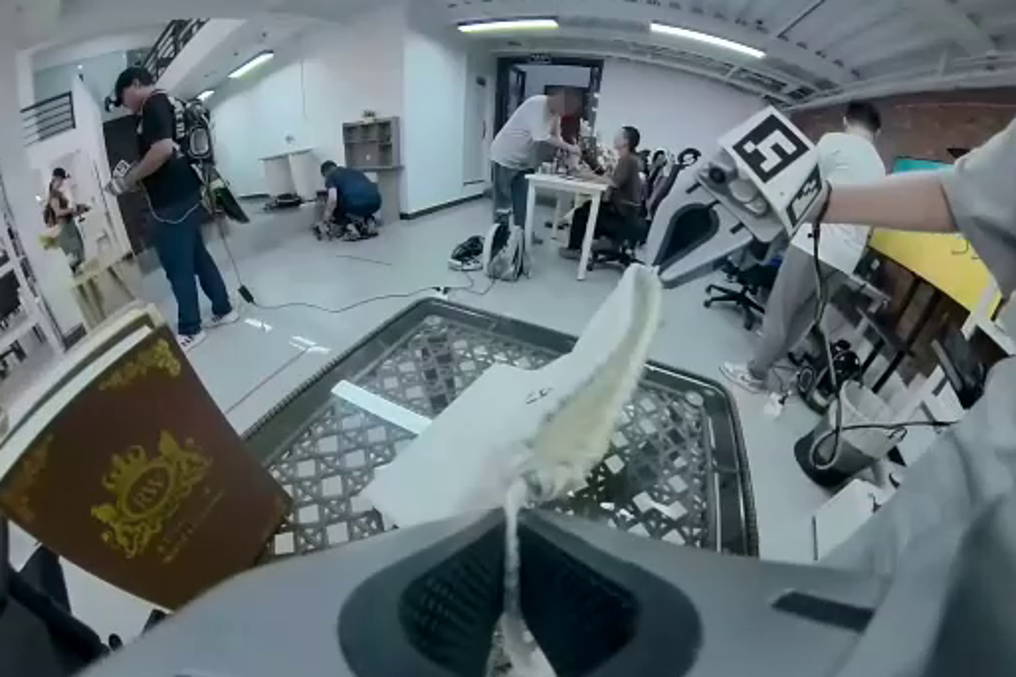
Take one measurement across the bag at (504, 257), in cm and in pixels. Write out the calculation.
Real span: about 45.4 cm
Edges: (504, 222), (504, 280)
Span in pixels = 280 - 222 = 58 px
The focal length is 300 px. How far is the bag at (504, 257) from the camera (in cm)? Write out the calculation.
Distance from the camera = focal length * real span / span in pixels = 300 * 45.4 / 58 = 234.8 cm
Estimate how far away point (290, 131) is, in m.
3.185
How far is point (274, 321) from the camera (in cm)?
169.8
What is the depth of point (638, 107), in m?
3.720
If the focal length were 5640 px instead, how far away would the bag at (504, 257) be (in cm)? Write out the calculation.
Distance from the camera = focal length * real span / span in pixels = 5640 * 45.4 / 58 = 4414.8 cm
